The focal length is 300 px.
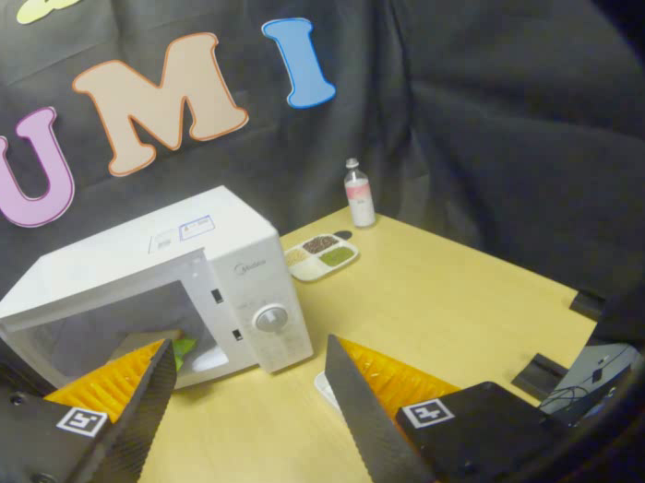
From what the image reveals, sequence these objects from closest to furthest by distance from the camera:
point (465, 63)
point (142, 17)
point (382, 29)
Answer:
1. point (142, 17)
2. point (465, 63)
3. point (382, 29)

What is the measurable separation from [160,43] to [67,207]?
52.7cm

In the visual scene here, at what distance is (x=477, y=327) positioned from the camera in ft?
1.32

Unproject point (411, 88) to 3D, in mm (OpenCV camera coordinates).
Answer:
(346, -574, 866)

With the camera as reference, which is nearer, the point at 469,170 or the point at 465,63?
the point at 465,63

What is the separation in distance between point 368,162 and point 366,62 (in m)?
0.37

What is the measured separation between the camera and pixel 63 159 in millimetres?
463

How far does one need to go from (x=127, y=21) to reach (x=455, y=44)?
935mm

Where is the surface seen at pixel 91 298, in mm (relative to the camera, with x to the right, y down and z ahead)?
(-263, 84, 263)

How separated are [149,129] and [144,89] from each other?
115mm

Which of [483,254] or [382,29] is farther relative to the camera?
[382,29]

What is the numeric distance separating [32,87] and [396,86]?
1.07 meters

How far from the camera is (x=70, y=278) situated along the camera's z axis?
286 mm

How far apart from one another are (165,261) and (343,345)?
0.24 metres

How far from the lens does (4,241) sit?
1.349 feet

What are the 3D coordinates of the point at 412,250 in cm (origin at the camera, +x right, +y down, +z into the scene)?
(20.5, 2.4, 64.0)

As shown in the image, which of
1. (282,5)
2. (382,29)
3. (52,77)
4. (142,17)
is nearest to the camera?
(52,77)

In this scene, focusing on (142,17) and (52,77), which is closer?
(52,77)

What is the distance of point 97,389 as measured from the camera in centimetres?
7.2

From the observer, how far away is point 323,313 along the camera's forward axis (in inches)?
20.83

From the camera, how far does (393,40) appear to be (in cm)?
76.6

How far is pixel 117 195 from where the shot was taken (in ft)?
1.88

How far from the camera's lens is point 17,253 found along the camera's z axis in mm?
447
